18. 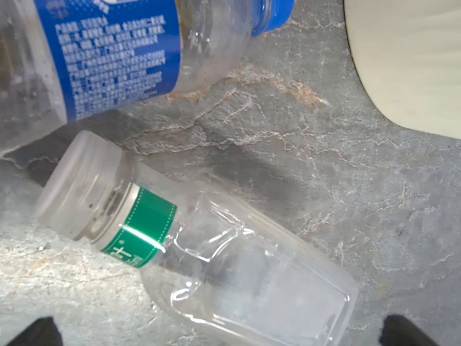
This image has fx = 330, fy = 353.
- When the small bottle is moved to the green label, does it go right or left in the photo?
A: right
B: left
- B
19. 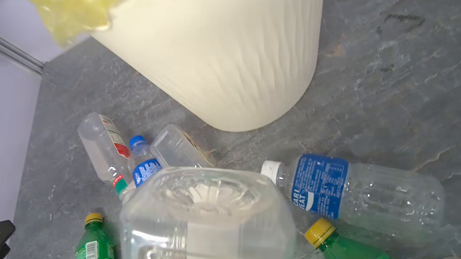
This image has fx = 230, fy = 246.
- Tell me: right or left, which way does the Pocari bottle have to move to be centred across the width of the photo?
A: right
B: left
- B
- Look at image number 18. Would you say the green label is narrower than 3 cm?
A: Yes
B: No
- A
